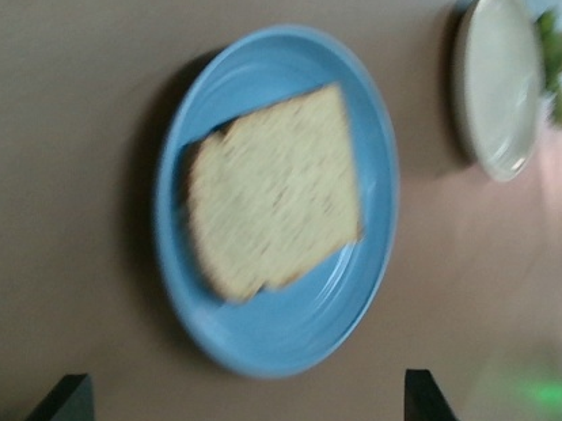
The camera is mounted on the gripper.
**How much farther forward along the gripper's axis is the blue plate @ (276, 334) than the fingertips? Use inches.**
6.2 inches.

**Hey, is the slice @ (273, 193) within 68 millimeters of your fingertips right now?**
No.

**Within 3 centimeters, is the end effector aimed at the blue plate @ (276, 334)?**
No.

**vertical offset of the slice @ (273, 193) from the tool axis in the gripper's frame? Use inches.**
1.8 inches up.

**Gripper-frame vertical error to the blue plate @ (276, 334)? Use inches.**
1.7 inches down.

